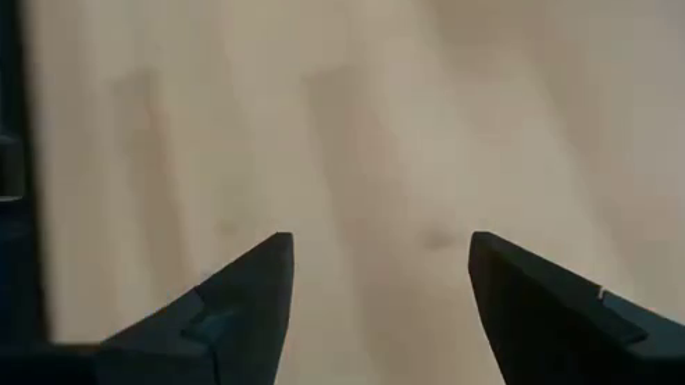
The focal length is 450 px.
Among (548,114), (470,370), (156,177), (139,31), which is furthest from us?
(139,31)

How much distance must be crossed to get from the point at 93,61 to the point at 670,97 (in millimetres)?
371

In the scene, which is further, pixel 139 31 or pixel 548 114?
pixel 139 31

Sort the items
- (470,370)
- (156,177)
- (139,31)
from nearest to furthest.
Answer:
1. (470,370)
2. (156,177)
3. (139,31)

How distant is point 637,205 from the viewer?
0.24 m

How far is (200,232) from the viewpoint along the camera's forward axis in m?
0.28

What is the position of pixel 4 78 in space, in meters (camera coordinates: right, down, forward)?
(-0.242, -0.082, 0.319)

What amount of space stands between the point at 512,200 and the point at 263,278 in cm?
20.7

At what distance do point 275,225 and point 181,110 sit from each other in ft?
0.34

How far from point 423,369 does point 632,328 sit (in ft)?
0.65

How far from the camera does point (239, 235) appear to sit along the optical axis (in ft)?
0.90

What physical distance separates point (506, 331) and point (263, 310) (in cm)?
5.2

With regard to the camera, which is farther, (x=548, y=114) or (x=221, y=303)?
(x=548, y=114)

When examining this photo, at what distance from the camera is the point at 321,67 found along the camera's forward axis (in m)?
0.29

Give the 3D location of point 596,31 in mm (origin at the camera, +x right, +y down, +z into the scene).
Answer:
(153, -97, 268)

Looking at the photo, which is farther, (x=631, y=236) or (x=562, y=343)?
(x=631, y=236)

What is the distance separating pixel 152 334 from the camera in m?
0.06

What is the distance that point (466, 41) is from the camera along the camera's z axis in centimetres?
27.9

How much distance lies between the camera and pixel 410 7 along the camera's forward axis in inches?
11.37

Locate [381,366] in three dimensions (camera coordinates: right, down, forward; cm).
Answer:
(2.1, 9.3, 24.7)

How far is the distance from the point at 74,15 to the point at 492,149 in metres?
0.31

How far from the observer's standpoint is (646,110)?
0.25 meters

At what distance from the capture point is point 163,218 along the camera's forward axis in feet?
0.93
